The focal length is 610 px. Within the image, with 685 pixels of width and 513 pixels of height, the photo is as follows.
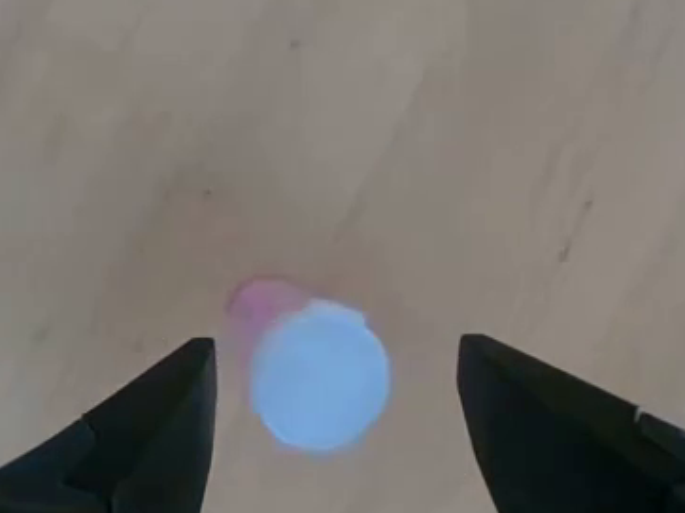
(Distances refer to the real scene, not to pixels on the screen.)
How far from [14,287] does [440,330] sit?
0.399 feet

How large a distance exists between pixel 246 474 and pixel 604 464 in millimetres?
127

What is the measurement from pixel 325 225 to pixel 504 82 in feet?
0.223

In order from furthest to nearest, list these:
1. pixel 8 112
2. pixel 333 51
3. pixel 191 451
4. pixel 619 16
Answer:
1. pixel 619 16
2. pixel 333 51
3. pixel 8 112
4. pixel 191 451

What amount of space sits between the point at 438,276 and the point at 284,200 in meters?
0.052

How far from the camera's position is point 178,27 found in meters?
0.159

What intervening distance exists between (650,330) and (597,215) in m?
0.044

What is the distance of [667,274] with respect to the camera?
0.208 metres

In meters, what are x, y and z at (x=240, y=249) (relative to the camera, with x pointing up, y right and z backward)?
(0.002, -0.029, -0.169)

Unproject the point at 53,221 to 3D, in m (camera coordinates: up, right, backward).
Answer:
(0.009, -0.076, -0.155)

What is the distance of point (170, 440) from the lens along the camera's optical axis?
74 millimetres

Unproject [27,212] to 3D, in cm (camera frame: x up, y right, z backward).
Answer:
(1.2, -8.2, -15.3)

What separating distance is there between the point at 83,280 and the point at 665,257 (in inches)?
7.06

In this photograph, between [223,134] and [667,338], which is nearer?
[223,134]

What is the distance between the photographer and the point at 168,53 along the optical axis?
159mm

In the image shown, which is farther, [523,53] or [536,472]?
[523,53]

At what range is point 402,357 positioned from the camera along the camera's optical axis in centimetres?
18.6

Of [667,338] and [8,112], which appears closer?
[8,112]

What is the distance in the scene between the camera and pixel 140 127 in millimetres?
158

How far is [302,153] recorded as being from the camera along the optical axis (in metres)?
0.171

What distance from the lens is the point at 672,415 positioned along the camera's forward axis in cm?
21.5

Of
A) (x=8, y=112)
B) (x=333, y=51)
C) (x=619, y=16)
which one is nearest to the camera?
(x=8, y=112)

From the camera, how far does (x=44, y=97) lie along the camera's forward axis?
0.151 meters
